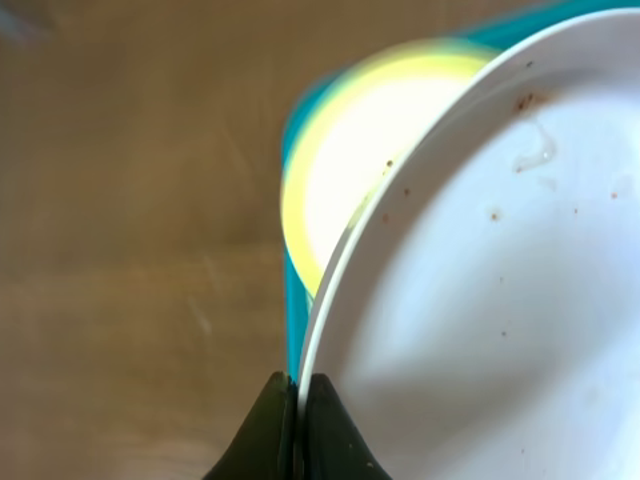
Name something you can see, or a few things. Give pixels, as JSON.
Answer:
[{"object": "white plate", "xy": [512, 267]}]

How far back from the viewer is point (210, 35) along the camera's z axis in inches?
15.56

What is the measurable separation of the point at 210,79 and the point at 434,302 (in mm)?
350

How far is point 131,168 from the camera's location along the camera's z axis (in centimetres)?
42.7

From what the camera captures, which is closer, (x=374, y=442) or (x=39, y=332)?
(x=374, y=442)

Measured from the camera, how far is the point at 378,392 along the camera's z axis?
0.105 m

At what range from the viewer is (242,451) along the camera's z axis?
0.061 m

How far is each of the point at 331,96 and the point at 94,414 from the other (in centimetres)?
37.5

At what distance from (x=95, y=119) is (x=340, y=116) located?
12.36 inches

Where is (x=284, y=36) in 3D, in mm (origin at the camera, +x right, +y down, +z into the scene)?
(-29, -166, 353)

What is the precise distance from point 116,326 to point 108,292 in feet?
0.117

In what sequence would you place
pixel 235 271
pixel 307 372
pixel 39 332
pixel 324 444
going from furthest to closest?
pixel 39 332 > pixel 235 271 > pixel 307 372 > pixel 324 444

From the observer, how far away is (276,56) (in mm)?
354

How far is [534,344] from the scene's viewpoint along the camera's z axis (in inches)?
4.66

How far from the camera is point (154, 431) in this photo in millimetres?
375

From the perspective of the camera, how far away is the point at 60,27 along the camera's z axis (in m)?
0.523

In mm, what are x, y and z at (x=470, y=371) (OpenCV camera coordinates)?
(38, 34, 112)

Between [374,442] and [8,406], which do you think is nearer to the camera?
[374,442]
